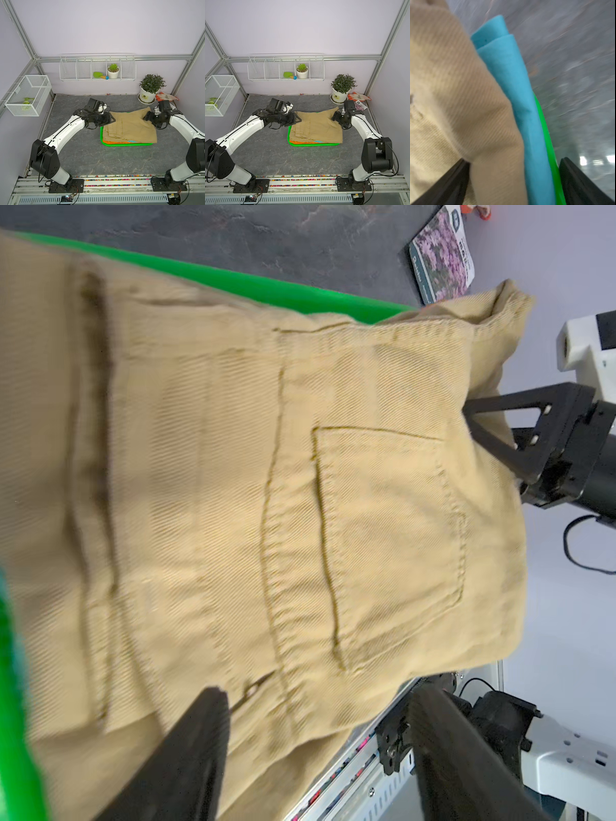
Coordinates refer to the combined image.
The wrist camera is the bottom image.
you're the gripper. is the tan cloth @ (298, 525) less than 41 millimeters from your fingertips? no
